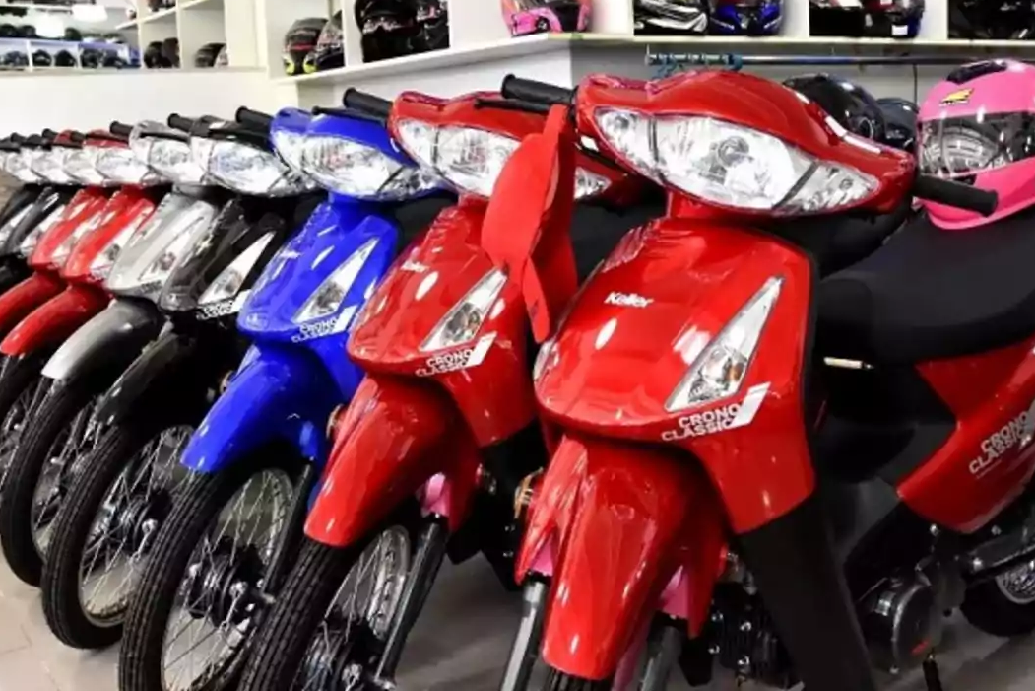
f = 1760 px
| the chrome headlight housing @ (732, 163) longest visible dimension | 0.38 m |
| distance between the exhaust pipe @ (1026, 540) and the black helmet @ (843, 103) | 0.83 m |
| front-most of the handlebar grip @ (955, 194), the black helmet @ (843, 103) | the handlebar grip |
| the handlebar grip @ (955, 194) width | 0.03 m |
